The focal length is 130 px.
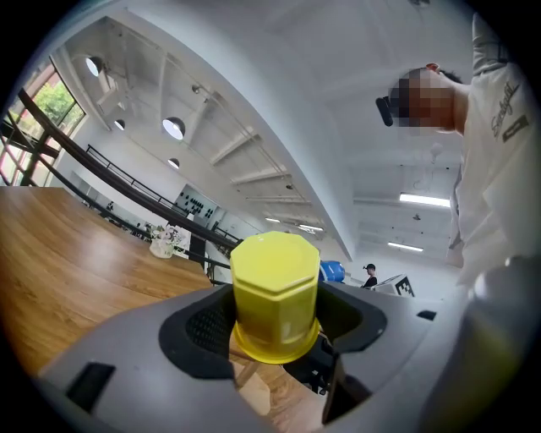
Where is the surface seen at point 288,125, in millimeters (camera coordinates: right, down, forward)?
(211, -1160, 1388)

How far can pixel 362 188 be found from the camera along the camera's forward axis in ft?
10.216

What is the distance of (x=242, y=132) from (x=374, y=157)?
3517 mm

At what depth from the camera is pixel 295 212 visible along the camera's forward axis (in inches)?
243.19

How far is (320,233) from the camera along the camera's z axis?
236.69 inches

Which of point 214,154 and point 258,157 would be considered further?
point 214,154

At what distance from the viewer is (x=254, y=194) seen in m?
6.791

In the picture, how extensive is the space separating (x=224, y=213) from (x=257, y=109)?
22.438 feet

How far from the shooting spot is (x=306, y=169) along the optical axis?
171.4cm

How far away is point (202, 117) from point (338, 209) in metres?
4.786

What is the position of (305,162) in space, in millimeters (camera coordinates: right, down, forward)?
(477, -782, 1688)

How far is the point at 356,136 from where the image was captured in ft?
6.850

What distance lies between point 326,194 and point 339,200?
71.0cm

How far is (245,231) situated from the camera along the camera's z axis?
7221mm

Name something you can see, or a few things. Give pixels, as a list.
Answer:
- yellow cup (275, 292)

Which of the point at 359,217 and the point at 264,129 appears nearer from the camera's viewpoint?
the point at 264,129

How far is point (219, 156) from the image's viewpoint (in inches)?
195.32
